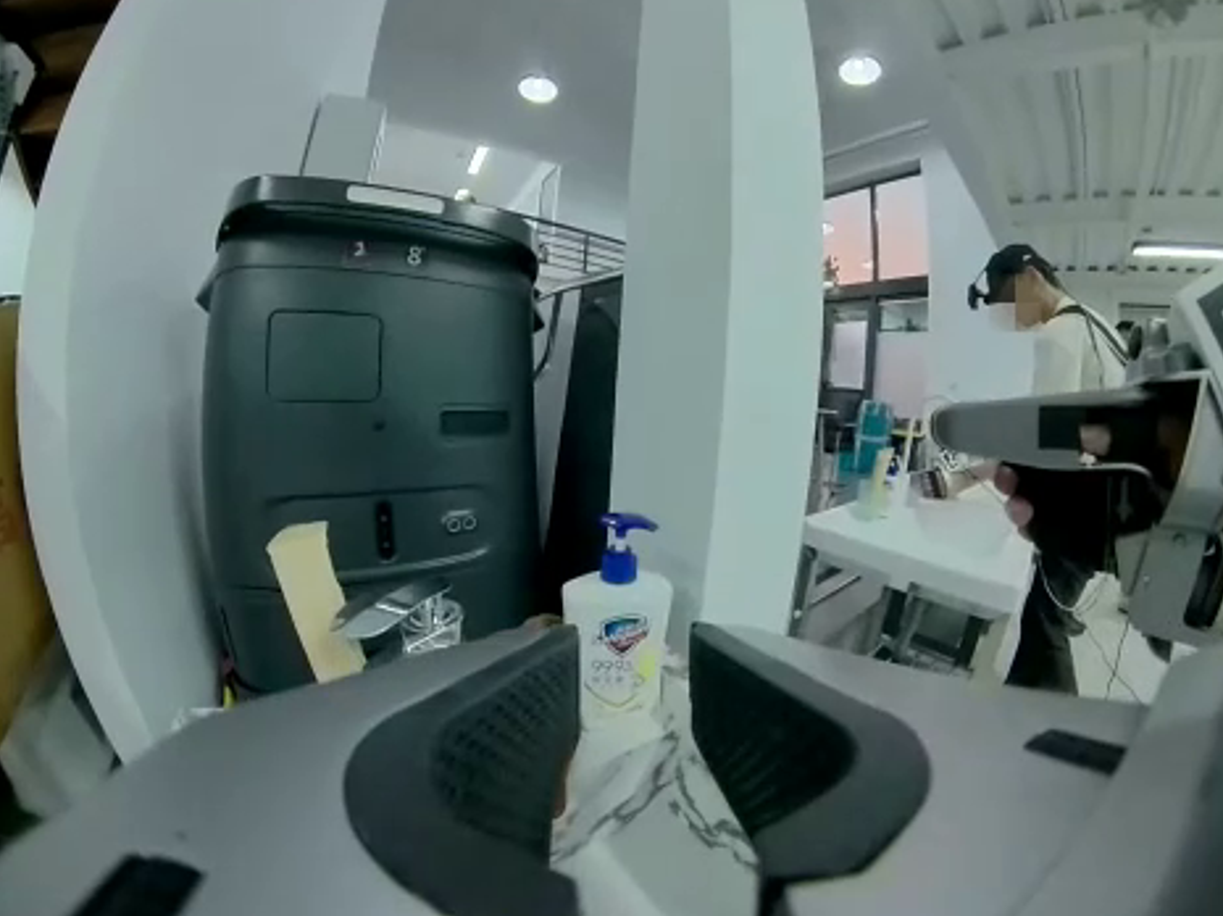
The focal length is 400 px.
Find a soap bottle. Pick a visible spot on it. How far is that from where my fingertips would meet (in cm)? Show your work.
Where the fingertips would meet: at (657, 610), depth ≈ 11.0 cm
Soap bottle: at (619, 609), depth ≈ 29.3 cm
Ahead = object depth − fingertip depth = 29.3 − 11.0 = 18.3 cm
Right of the fingertips ≈ -1.7 cm
Down from the fingertips ≈ 8.7 cm
Straight-line distance = √(ahead² + right² + down²) = √(18.3² + (-1.7)² + 8.7²) = 20.3 cm
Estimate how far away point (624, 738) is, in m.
0.290
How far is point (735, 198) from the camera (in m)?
0.415
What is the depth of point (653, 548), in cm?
54.4
